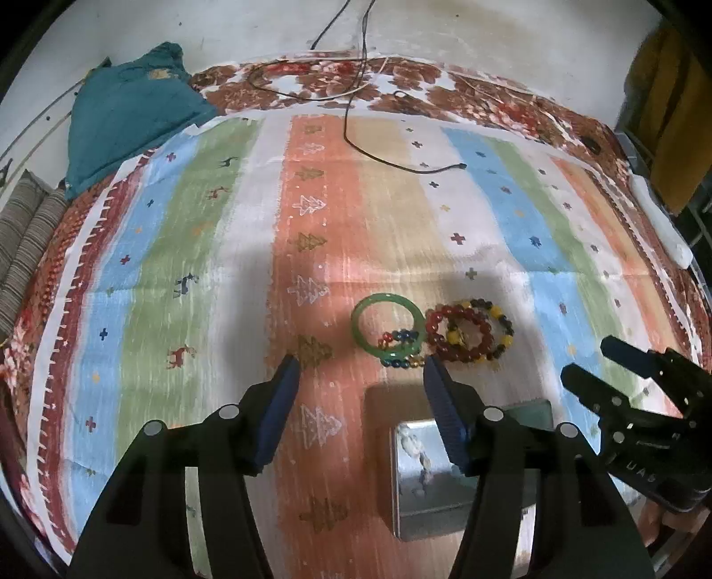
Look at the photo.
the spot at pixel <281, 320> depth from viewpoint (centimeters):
26
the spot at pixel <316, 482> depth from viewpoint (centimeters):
18
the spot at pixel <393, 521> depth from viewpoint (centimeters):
13
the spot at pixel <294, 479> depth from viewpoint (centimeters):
18
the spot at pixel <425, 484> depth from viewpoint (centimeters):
19
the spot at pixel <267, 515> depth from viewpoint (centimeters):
16
